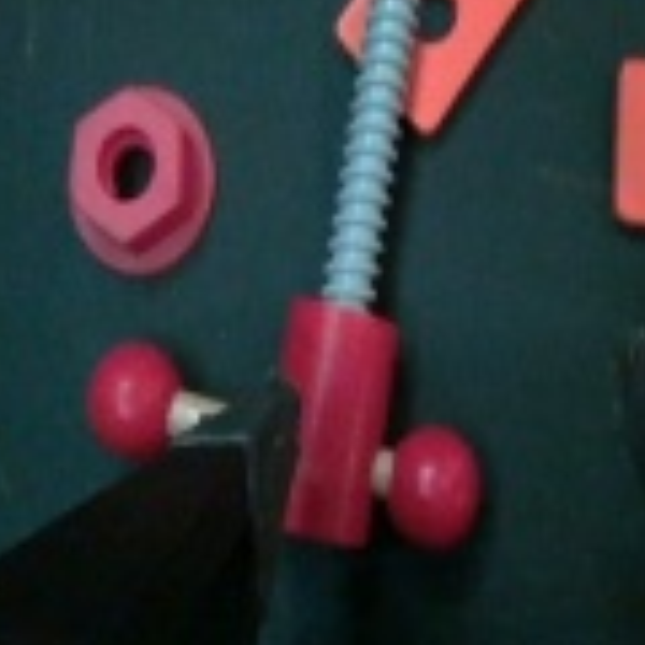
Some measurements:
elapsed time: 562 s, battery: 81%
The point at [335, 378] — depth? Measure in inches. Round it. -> 6
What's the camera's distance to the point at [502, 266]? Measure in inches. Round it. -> 7
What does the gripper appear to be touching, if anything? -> The dark gripper part appears to be touching or right up against the red cylindrical end of the blue threaded rod.
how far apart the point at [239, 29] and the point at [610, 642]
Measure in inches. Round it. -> 5
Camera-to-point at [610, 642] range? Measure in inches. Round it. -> 6
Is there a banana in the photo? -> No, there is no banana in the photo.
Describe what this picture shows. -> A blue threaded rod with a red cylindrical end and a red ball beside it lies on a dark green surface, near a pinkish-red flanged nut, flat orange-red pieces, another red ball with a pale tip, and a dark gripper part at the bottom.
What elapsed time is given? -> The elapsed time is 562 s.
